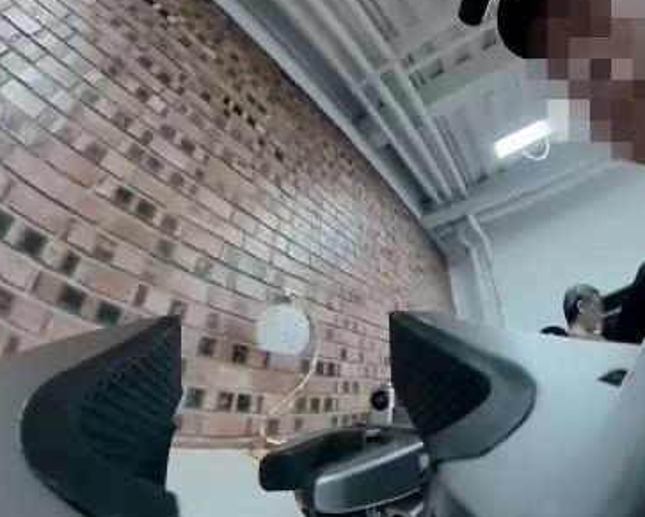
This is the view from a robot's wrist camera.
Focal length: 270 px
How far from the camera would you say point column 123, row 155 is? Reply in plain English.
Roughly 0.50 m from the viewpoint.
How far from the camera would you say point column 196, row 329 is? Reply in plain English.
Roughly 0.61 m from the viewpoint.
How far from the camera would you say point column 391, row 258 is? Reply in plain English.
Roughly 1.79 m from the viewpoint.
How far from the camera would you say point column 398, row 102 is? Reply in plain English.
Roughly 1.74 m from the viewpoint.
